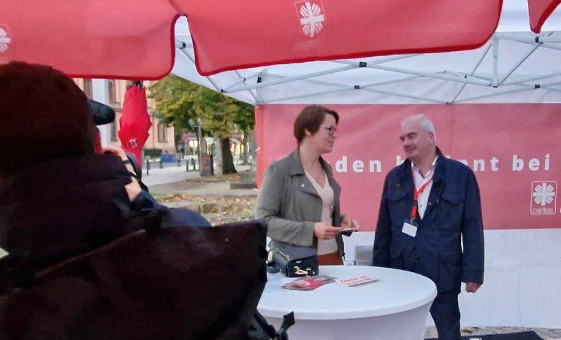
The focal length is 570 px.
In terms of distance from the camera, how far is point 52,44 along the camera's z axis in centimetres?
246

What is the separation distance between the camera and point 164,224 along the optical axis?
1150mm

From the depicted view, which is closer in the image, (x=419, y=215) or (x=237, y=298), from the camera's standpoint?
(x=237, y=298)

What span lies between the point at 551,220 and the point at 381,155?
1.71m

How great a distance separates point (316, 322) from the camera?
6.60 ft

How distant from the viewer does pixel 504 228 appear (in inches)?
200

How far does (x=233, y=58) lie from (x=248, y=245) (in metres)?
1.13

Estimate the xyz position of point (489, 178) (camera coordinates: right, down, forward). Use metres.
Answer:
(1.93, 0.07, 5.09)

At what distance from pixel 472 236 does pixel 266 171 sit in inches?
49.8

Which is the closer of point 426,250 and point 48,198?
point 48,198

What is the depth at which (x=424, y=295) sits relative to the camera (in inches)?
83.0

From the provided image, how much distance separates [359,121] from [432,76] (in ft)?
2.83

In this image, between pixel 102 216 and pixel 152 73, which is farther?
pixel 152 73

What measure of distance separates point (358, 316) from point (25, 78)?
126cm

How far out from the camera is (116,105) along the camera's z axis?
35.7 metres

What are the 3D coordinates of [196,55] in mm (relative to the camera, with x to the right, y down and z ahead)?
(-314, -448, 2357)

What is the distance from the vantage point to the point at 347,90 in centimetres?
528

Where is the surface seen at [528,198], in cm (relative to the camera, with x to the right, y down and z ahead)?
(230, 26, 504)

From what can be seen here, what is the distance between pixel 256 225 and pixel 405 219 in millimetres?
2413

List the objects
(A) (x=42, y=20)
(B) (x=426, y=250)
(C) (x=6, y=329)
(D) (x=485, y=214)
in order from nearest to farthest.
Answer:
(C) (x=6, y=329) → (A) (x=42, y=20) → (B) (x=426, y=250) → (D) (x=485, y=214)

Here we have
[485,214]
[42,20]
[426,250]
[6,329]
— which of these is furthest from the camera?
[485,214]

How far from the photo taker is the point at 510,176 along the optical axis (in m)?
5.06

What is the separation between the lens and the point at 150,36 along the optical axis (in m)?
2.45
